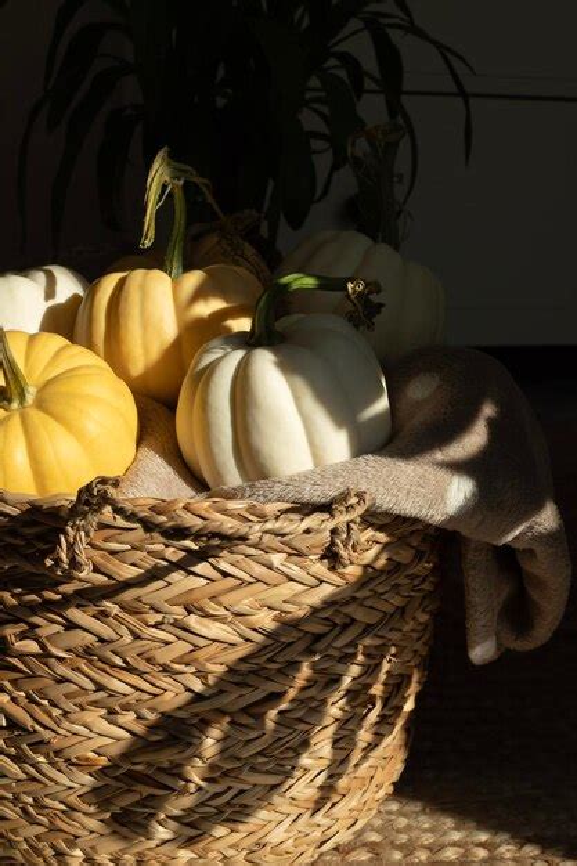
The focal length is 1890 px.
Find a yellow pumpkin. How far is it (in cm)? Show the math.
Location: (163, 303)
Edge pixels: (136, 392), (194, 173)
Size in the image = sqrt((194 - 136)**2 + (392 - 173)**2) = 227 px
Actual size ~ 15.8 cm
Distance = focal length * actual size / size in the image = 1890 * 15.8 / 227 = 131.6 cm
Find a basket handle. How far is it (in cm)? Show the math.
Location: (163, 529)
Edge pixels: (64, 529), (360, 526)
Size in the image = sqrt((360 - 64)**2 + (529 - 526)**2) = 296 px
Actual size ~ 17.2 cm
Distance = focal length * actual size / size in the image = 1890 * 17.2 / 296 = 109.8 cm
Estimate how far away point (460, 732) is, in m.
1.451
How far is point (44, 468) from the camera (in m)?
1.176
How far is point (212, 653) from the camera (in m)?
1.144
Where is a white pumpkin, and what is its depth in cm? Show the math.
Location: (281, 401)
Edge pixels: (179, 432), (381, 374)
Size in the image = sqrt((381 - 179)**2 + (432 - 374)**2) = 210 px
Actual size ~ 13.5 cm
Distance = focal length * actual size / size in the image = 1890 * 13.5 / 210 = 121.5 cm
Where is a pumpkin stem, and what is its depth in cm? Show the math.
Location: (317, 282)
Edge pixels: (253, 316), (379, 291)
Size in the image = sqrt((379 - 253)**2 + (316 - 291)**2) = 128 px
Actual size ~ 8.4 cm
Distance = focal length * actual size / size in the image = 1890 * 8.4 / 128 = 124.0 cm
